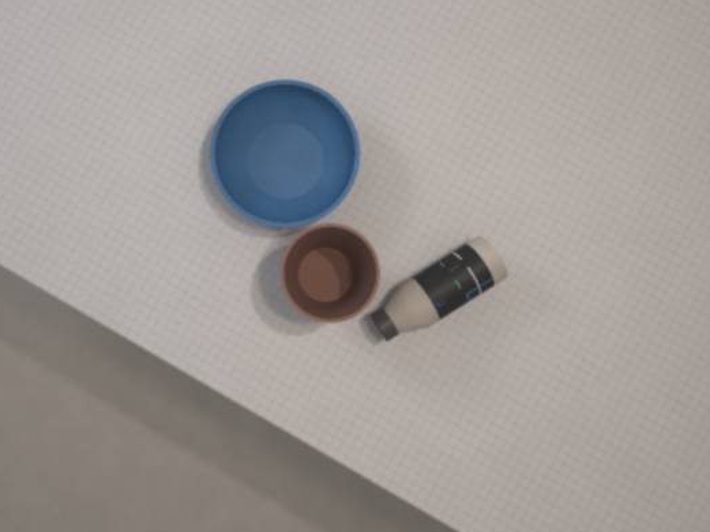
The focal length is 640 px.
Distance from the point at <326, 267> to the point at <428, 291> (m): 0.104
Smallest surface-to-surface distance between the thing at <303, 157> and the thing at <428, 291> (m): 0.096
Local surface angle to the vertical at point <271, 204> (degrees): 54
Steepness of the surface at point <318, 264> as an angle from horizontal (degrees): 0
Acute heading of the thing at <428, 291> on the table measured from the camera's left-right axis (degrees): 32
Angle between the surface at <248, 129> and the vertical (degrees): 54
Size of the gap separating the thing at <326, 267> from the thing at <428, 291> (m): 0.023
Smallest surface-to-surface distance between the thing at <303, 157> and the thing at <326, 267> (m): 0.013
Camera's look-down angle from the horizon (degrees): 84
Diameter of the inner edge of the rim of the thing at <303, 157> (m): 0.131
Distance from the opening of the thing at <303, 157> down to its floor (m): 0.039
